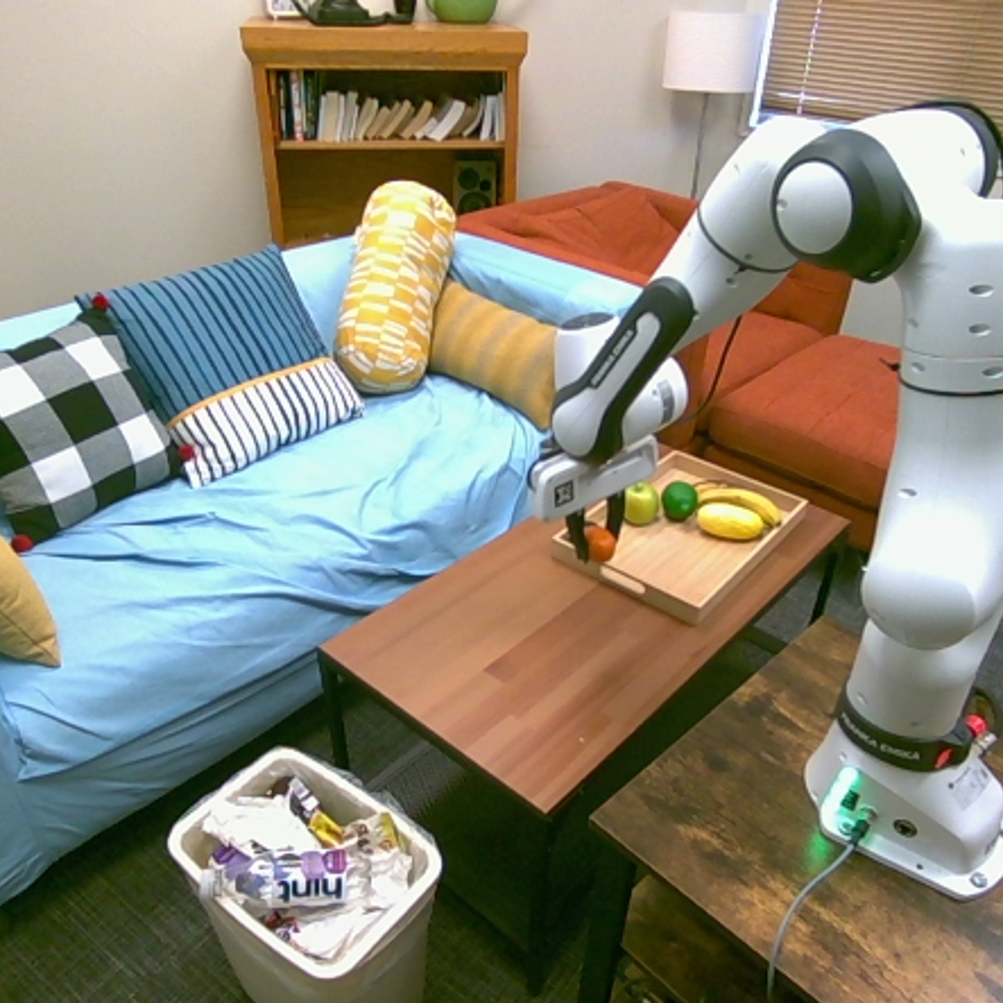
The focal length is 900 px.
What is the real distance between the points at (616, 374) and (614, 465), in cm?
27.4
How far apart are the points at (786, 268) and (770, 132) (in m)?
0.127
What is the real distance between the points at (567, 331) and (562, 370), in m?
0.048
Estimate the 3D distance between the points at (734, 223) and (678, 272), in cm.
7.3
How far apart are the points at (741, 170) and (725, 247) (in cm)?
6.8
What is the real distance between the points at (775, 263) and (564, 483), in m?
0.416
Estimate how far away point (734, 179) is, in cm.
81.6
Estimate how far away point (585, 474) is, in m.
1.190
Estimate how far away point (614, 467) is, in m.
1.214
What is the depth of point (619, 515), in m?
1.266
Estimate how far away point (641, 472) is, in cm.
124.3
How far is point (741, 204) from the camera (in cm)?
81.6
